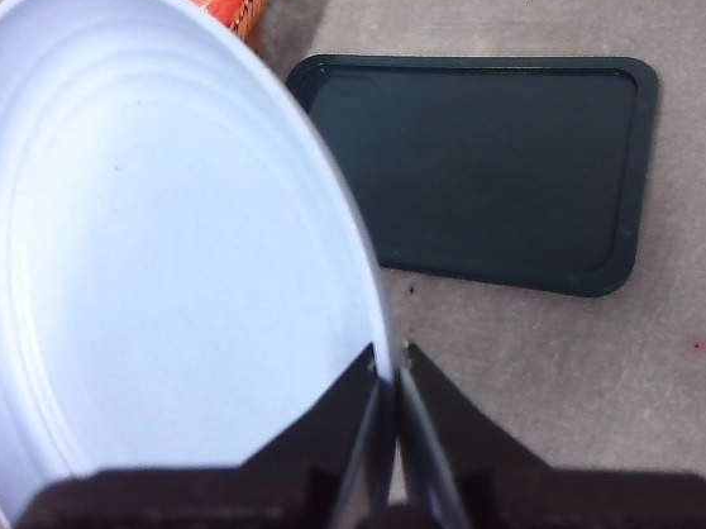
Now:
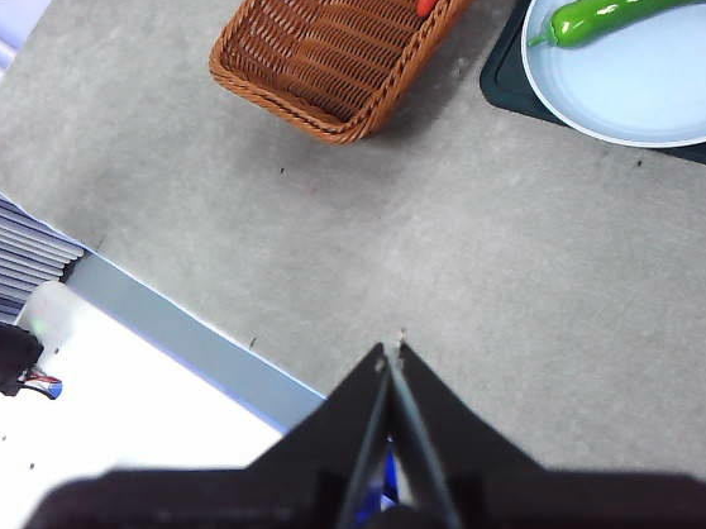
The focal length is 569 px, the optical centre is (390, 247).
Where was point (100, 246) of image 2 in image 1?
out of view
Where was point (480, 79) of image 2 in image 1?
hidden
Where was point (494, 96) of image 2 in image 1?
hidden
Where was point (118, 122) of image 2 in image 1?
out of view
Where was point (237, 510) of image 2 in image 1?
on the gripper
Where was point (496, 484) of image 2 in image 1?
on the gripper
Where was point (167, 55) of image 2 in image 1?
out of view
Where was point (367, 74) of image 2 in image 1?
hidden
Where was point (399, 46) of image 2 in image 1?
hidden
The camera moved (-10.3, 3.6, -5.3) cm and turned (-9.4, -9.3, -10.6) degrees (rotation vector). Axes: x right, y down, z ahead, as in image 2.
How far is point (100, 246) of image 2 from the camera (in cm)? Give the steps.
Match in image 1: out of view, so can't triangulate
Depth ~ 57.3 cm
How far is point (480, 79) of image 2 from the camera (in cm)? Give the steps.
Match in image 1: hidden, so can't triangulate
Depth ~ 46.7 cm
